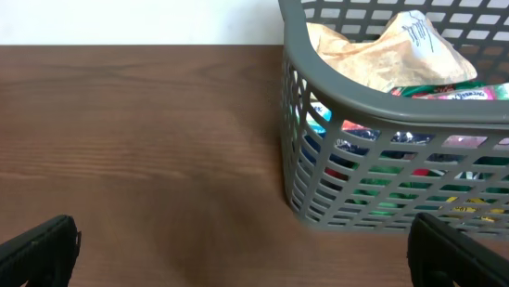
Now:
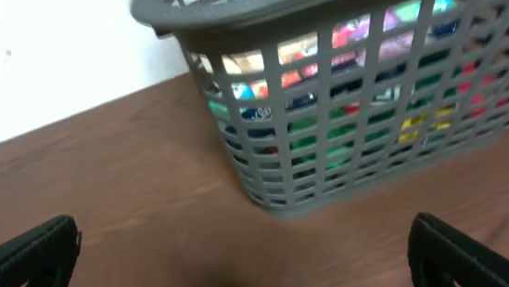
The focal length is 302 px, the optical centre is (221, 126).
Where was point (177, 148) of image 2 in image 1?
[232, 120]
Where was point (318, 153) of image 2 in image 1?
[371, 202]
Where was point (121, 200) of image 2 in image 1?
[172, 150]
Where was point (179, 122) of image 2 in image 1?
[240, 95]
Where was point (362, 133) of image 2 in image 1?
[416, 203]
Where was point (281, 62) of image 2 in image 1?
[390, 143]
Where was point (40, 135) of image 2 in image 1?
[109, 53]
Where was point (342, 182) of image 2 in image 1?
[374, 224]
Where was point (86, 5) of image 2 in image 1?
out of view
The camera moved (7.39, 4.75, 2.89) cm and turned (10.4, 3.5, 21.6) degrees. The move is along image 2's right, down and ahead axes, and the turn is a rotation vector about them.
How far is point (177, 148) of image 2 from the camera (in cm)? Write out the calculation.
In image 1: (232, 120)
Lens distortion: small
Without the rotation = (232, 120) rotated by (-10.4, -3.5, -21.6) degrees = (221, 174)
Disparity in x = 221 - 177 = 44 px
Pixels from centre = 221 - 221 = 0 px
Depth = (focal length * move right - pixels from centre * move ahead) / disparity = (302 * 7.39 - 0 * 2.89) / 44 = (2231.78 - 0) / 44 = 2231.78 / 44 = 50.7 cm
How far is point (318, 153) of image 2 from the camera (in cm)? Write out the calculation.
In image 1: (371, 202)
Lens distortion: small
Without the rotation = (371, 202) rotated by (-10.4, -3.5, -21.6) degrees = (383, 199)
Disparity in x = 383 - 318 = 65 px
Pixels from centre = 383 - 221 = 162 px
Depth = (focal length * move right - pixels from centre * move ahead) / disparity = (302 * 7.39 - 162 * 2.89) / 65 = (2231.78 - 468.18) / 65 = 1763.6 / 65 = 27.1 cm
